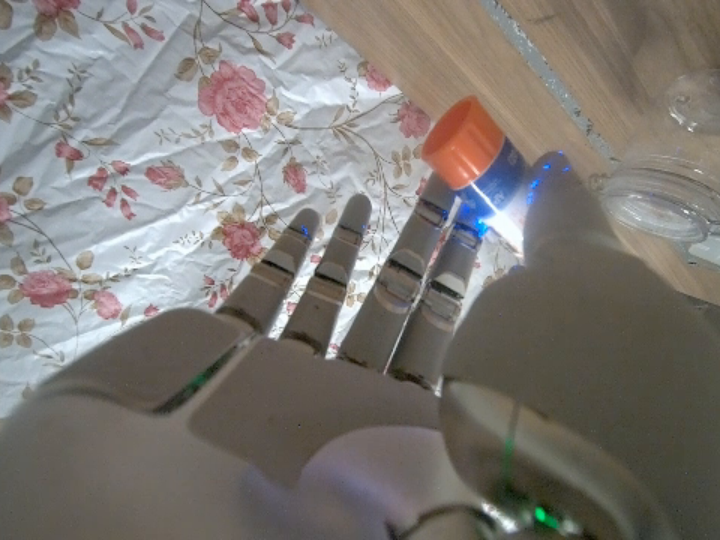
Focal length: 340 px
(1) Does the spot at pixel 144,23 lie beyond 20 centimeters of the camera? (Y/N)
Solution: Y
(2) Looking at this photo, what's the depth of the spot at pixel 483,39, in cm? Number only.
Solution: 31.2
(3) Does the spot at pixel 321,38 lie farther from the camera than the spot at pixel 599,63? (Y/N)
Solution: Y
(4) What's the distance to the spot at pixel 114,36 from the camera position, in cm? Number only.
Solution: 40.5
(5) Between the spot at pixel 221,132 and the spot at pixel 377,168, what's closest to the camera?
Solution: spot at pixel 221,132
